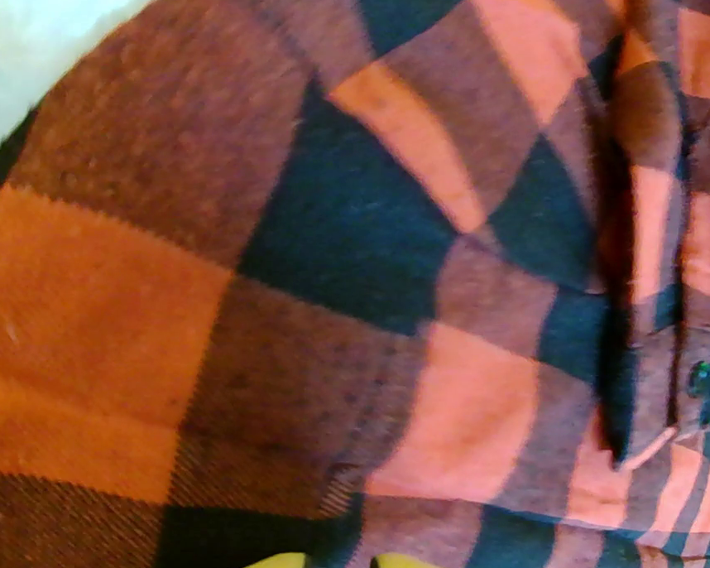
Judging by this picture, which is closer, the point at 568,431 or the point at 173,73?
the point at 173,73

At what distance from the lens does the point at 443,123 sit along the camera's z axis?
106mm

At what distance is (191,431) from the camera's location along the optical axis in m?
0.08

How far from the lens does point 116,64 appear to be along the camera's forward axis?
0.07 m

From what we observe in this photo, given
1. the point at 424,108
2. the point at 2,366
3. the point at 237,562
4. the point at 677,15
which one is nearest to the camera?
the point at 2,366

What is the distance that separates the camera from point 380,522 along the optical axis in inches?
4.03

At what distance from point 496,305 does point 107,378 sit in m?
0.08

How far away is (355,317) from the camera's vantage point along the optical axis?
0.314 ft

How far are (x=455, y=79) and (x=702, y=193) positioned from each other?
0.10m

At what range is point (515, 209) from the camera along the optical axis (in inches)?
4.76

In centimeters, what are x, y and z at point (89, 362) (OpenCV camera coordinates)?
(-3.6, 1.1, 6.9)

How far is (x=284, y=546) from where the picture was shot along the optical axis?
8.9cm

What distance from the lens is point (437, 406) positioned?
0.355 ft

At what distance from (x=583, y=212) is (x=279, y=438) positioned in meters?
0.10

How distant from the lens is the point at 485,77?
115 mm

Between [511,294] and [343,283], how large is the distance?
1.81 inches

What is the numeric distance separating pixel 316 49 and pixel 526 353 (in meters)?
0.08

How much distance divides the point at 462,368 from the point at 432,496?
0.093ft

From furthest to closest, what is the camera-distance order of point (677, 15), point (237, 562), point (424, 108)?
point (677, 15), point (424, 108), point (237, 562)

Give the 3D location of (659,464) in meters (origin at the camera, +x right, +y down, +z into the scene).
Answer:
(0.118, 0.069, 0.179)

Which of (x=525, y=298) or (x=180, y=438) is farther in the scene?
(x=525, y=298)

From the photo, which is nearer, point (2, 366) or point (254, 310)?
point (2, 366)

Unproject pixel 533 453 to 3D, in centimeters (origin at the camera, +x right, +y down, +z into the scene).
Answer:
(4.5, 4.2, 13.0)
